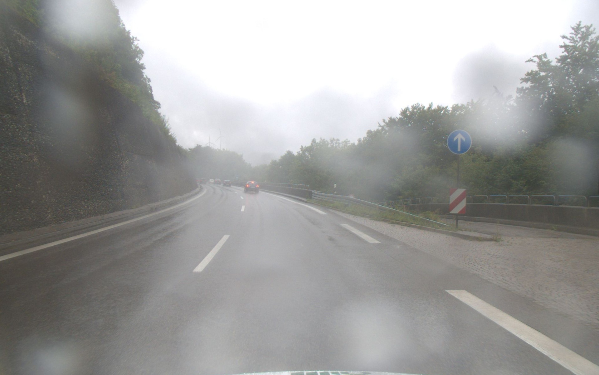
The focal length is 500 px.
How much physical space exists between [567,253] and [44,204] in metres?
14.5

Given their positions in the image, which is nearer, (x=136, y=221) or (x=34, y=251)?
(x=34, y=251)

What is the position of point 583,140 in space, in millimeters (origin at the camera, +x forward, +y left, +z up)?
(24225, -13418, 2000)

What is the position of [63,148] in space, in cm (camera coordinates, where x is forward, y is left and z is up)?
(1810, 867, 122)

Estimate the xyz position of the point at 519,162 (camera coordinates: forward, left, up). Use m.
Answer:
(33.40, -14.28, 1.39)

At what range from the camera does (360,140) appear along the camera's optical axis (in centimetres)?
7014

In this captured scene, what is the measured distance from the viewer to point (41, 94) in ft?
57.0

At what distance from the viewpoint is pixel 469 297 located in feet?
22.2

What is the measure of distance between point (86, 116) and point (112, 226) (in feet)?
22.6

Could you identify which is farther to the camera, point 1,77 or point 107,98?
point 107,98

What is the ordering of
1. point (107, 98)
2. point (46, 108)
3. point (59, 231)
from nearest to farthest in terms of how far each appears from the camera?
point (59, 231)
point (46, 108)
point (107, 98)

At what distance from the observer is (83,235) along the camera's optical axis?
567 inches

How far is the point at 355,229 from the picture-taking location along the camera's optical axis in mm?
16641

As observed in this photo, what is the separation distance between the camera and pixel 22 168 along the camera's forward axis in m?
14.4

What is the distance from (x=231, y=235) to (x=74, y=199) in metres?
6.71

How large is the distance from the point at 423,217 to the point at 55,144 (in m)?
13.1

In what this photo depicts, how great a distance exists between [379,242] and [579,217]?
1020cm

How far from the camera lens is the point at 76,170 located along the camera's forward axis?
60.9 feet

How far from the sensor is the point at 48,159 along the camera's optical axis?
16.5 m

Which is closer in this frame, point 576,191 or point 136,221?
point 136,221

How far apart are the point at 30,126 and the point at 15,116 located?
28.4 inches

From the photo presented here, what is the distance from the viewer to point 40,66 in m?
18.0

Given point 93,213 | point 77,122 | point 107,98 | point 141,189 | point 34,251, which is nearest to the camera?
point 34,251
